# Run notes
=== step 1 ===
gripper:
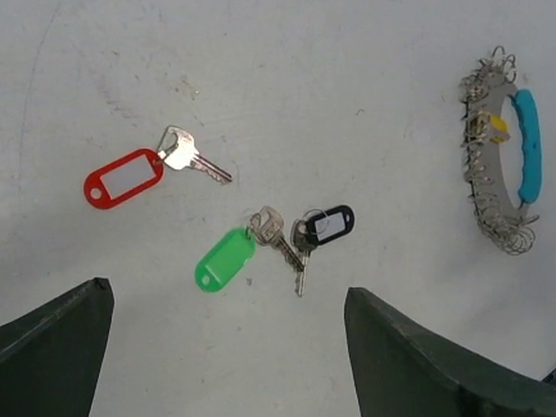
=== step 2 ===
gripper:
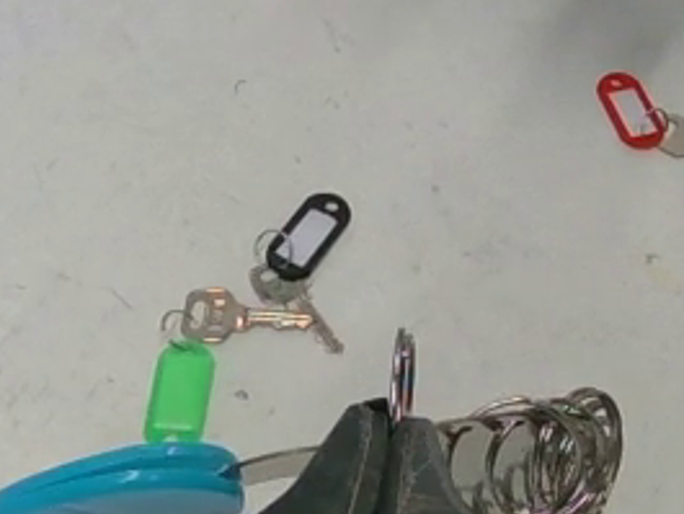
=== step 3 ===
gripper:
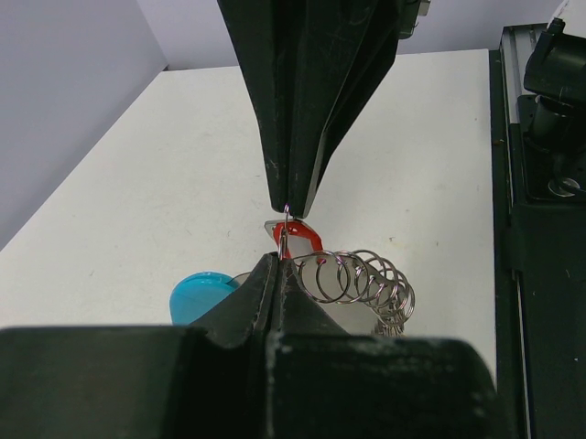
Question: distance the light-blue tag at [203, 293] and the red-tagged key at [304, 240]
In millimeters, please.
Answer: 59

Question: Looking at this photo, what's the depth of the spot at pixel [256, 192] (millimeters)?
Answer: 521

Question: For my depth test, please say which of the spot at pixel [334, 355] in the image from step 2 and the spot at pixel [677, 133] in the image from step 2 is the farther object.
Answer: spot at pixel [677, 133] in the image from step 2

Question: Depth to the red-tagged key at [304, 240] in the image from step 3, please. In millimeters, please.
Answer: 154

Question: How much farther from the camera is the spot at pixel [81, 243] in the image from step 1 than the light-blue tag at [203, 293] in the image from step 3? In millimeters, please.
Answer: 89

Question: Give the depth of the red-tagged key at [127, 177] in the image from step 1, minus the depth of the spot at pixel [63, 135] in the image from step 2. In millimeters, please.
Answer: -197

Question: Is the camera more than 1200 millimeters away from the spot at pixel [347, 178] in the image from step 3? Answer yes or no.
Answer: no

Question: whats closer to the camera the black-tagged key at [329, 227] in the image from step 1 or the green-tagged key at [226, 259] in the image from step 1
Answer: green-tagged key

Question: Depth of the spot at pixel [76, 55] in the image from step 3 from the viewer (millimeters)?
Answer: 679

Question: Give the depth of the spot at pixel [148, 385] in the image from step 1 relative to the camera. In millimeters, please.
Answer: 282

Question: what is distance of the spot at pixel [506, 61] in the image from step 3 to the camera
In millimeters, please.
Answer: 575

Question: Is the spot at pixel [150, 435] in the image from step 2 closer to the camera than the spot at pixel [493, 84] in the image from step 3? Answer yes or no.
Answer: yes

